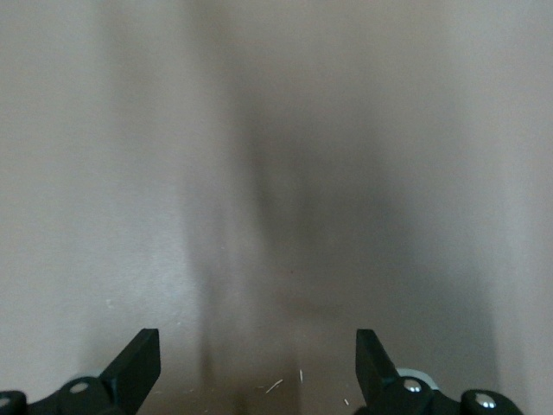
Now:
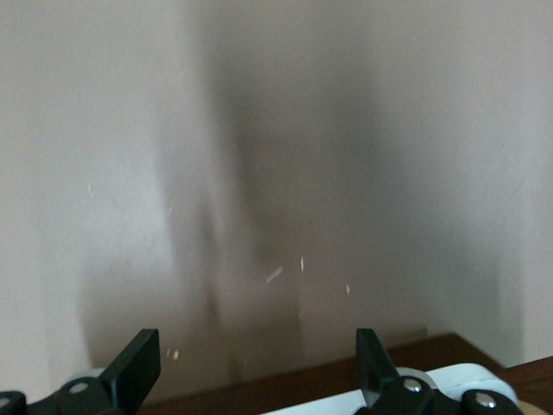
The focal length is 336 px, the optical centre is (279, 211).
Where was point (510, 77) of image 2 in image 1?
[495, 199]
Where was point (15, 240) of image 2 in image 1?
[42, 345]
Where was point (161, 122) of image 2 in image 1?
[181, 241]
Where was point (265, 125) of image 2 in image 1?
[273, 244]
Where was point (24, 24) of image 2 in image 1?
[79, 163]
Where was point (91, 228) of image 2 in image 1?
[111, 335]
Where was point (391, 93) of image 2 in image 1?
[386, 215]
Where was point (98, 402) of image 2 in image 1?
on the gripper
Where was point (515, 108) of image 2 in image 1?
[502, 226]
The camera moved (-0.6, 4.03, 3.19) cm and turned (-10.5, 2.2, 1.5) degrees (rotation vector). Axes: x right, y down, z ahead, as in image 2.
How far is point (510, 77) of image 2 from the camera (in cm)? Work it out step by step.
Match in image 1: (495, 199)
Lens distortion: small
Without the rotation = (495, 199) rotated by (10.5, -2.2, -1.5) degrees = (481, 132)
Parallax in y = 132 - 77 = 55 px
Pixels from centre = 132 - 211 = -79 px
Depth = (focal length × move down - pixels from centre × move ahead) / parallax = (336 × 4.03 - (-79) × 3.19) / 55 = (1354.08 - (-252.01)) / 55 = 1606.09 / 55 = 29.2 cm
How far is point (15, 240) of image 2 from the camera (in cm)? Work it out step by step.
Match in image 1: (42, 345)
Lens distortion: small
Without the rotation = (42, 345) rotated by (10.5, -2.2, -1.5) degrees = (39, 286)
Parallax in y = 286 - 240 = 46 px
Pixels from centre = 286 - 211 = 75 px
Depth = (focal length × move down - pixels from centre × move ahead) / parallax = (336 × 4.03 - 75 × 3.19) / 46 = (1354.08 - 239.25) / 46 = 1114.83 / 46 = 24.2 cm
